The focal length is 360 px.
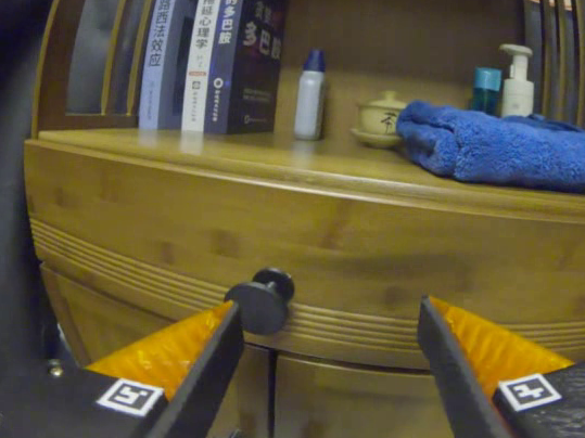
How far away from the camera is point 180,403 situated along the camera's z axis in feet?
0.268

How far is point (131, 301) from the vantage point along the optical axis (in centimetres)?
27.3

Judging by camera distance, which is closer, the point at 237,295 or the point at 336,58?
the point at 237,295

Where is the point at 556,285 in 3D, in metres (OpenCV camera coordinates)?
(0.164, 0.056, 0.178)

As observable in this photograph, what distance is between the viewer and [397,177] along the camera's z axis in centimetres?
21.9

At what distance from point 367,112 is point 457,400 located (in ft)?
1.289

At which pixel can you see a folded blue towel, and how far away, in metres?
(510, 149), 0.196 metres

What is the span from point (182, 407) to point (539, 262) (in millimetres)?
203

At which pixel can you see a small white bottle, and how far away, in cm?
(308, 94), 43.5 cm

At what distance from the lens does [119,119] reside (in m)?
0.383

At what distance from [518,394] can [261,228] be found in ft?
0.560

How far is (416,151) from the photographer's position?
281 millimetres

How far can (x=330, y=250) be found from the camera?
20.6 cm

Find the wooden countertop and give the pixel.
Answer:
(239, 154)

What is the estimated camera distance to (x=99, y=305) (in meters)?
0.292

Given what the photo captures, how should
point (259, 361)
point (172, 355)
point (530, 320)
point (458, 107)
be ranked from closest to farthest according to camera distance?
1. point (172, 355)
2. point (530, 320)
3. point (259, 361)
4. point (458, 107)

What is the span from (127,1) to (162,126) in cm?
19.0

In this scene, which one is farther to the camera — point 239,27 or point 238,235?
point 239,27

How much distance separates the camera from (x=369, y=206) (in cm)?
19.2

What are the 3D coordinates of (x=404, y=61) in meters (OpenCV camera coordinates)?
(0.169, -0.277, 0.476)
